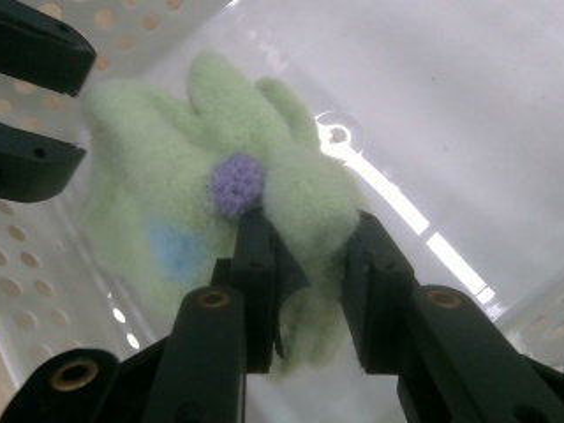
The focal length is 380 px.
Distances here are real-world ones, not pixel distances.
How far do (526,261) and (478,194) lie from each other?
0.098 ft

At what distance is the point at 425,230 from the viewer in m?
0.154

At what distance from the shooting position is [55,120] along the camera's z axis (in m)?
0.187

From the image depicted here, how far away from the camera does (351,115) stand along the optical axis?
6.74 inches

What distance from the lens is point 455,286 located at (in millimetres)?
147

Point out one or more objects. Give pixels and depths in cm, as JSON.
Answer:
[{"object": "green fleece glove", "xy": [231, 212], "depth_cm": 8.9}, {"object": "purple pom-pom", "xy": [237, 184], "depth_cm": 8.9}]

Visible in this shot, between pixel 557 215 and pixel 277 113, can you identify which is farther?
pixel 557 215

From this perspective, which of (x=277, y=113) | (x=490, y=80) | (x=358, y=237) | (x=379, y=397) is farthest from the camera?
(x=490, y=80)

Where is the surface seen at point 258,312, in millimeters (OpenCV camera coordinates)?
(-5, 19, 72)

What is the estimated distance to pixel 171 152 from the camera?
3.55 inches

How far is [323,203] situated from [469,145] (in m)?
0.103

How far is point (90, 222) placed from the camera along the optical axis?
12.2cm

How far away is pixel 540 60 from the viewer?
0.161 metres

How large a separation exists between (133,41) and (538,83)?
18.1 cm

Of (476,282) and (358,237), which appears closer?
(358,237)

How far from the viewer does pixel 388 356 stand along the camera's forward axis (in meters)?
0.076

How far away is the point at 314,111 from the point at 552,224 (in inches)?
4.10

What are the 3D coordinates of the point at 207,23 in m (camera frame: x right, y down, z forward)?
(-0.039, -0.098, 0.197)
